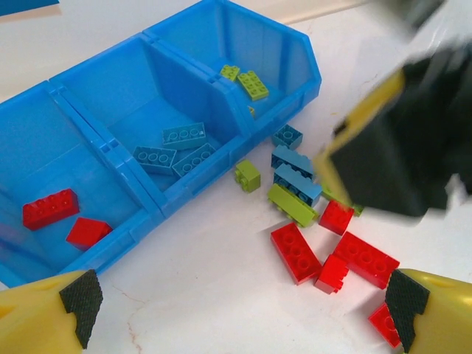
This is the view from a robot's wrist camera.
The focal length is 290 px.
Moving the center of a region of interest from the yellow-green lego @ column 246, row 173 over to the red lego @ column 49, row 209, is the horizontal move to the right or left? Left.
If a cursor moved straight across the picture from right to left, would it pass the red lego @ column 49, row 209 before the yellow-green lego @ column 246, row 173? No.
